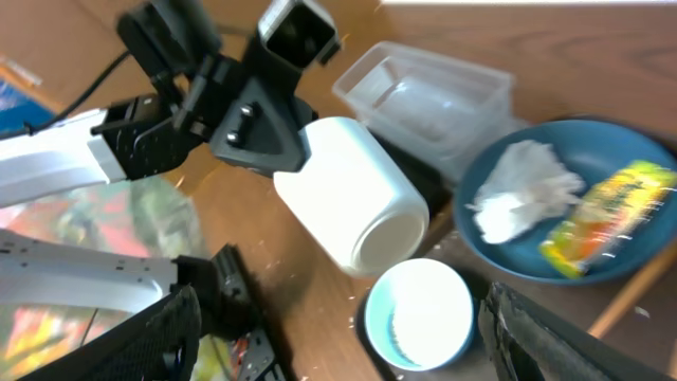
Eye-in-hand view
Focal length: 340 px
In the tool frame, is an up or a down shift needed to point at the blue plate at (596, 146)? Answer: down
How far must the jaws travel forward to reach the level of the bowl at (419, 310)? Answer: 242 millimetres
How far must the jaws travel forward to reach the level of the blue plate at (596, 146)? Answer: 296 millimetres
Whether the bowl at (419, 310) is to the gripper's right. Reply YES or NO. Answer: YES
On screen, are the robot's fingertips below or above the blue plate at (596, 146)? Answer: below
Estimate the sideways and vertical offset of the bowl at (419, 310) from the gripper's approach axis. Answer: 99 millimetres right, then 232 millimetres down
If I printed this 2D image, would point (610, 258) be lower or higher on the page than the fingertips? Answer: higher
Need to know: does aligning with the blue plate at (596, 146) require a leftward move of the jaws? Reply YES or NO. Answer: NO
